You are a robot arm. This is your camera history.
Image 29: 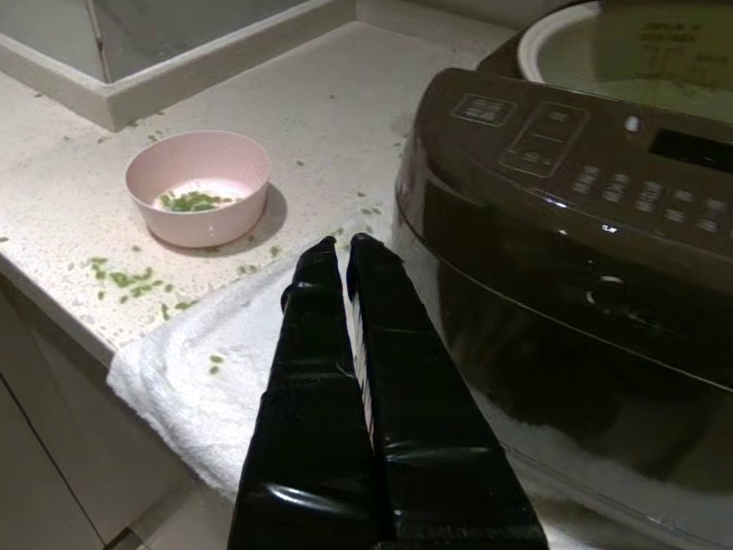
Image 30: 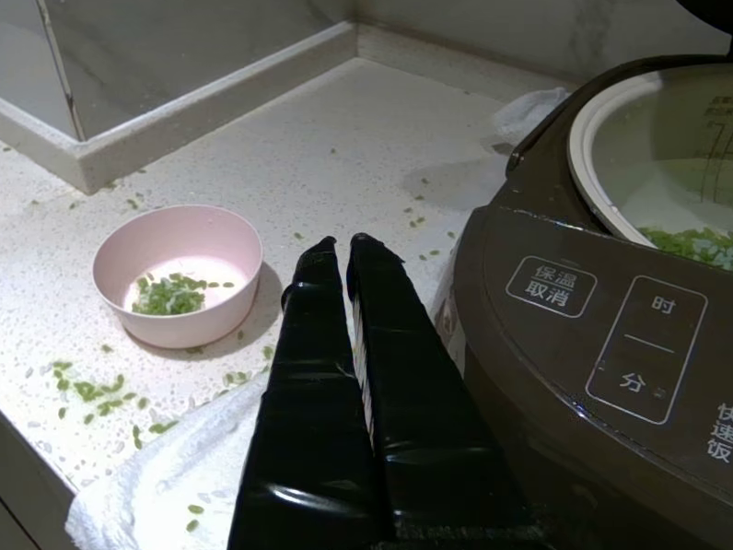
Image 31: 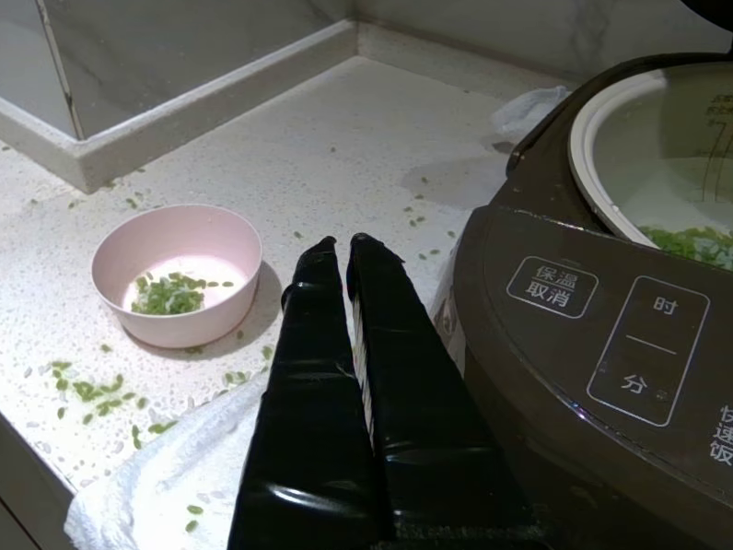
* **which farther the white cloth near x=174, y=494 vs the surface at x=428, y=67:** the surface at x=428, y=67
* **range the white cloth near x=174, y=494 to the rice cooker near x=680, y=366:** 25.7 cm
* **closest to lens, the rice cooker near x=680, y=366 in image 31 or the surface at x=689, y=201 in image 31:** the rice cooker near x=680, y=366 in image 31
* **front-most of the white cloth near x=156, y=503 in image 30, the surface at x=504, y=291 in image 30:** the surface at x=504, y=291 in image 30
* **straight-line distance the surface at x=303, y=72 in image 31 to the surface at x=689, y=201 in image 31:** 45.4 cm
